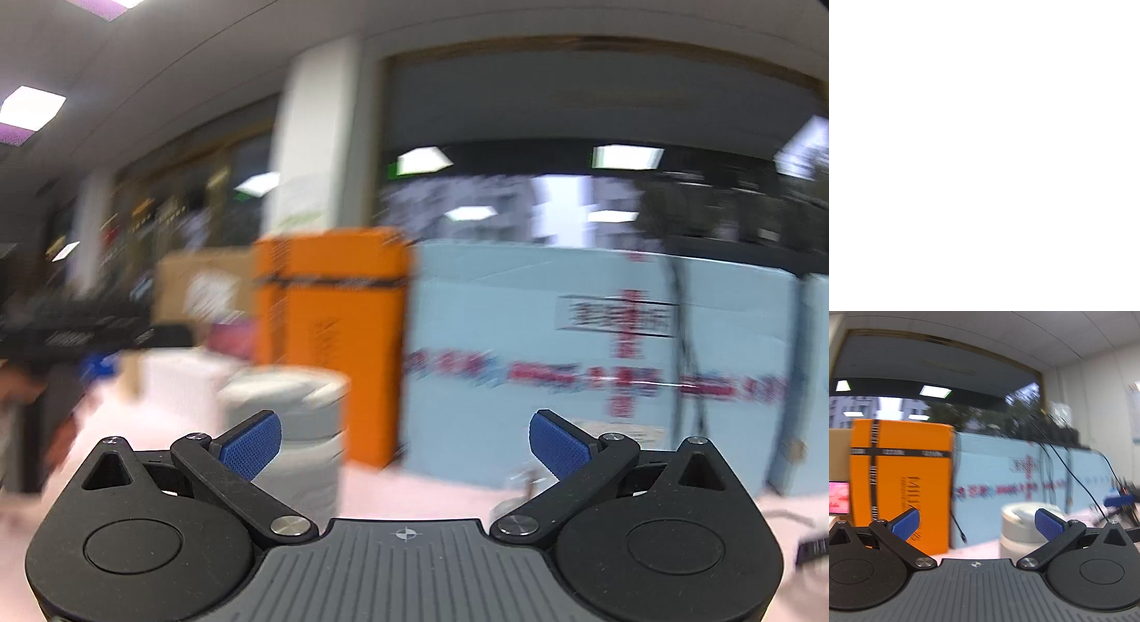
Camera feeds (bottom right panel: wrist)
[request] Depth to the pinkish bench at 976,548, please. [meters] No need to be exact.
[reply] 0.43m
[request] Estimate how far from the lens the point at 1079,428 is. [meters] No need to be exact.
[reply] 2.51m
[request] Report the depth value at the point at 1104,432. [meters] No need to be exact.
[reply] 2.14m
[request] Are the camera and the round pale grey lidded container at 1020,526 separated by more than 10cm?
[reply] yes
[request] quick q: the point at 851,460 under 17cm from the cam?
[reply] no
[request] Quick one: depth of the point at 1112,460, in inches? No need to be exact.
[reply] 80in
